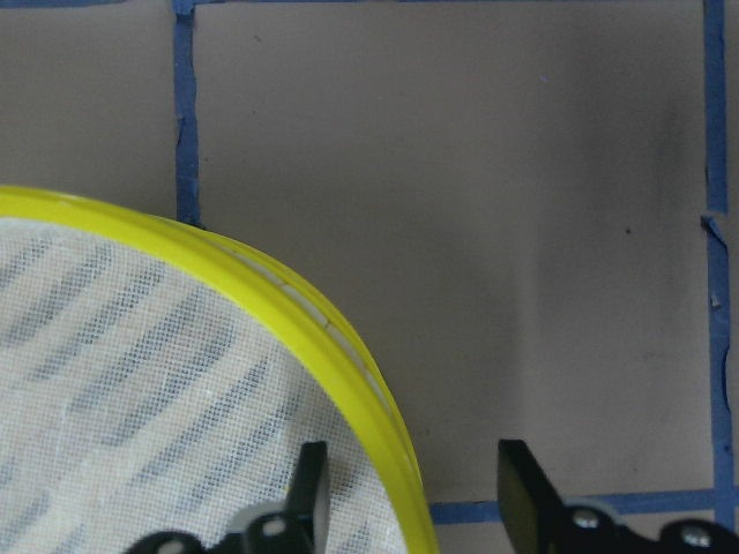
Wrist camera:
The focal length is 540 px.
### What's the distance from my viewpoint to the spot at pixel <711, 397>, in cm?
~24.9 cm

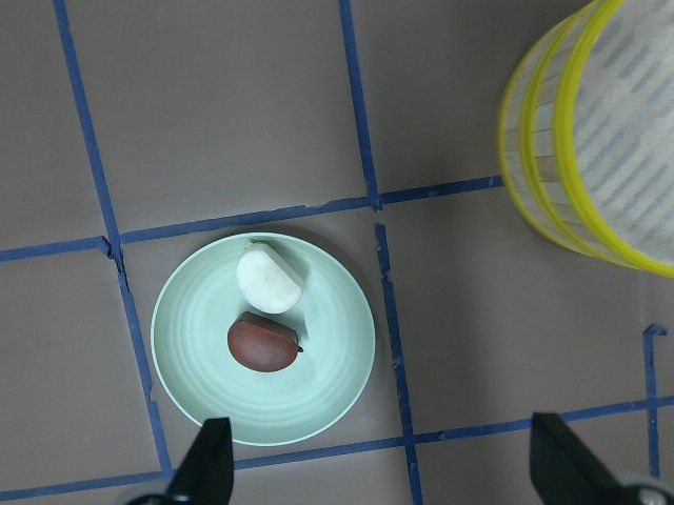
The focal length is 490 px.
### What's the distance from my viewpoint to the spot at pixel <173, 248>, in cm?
~45.1 cm

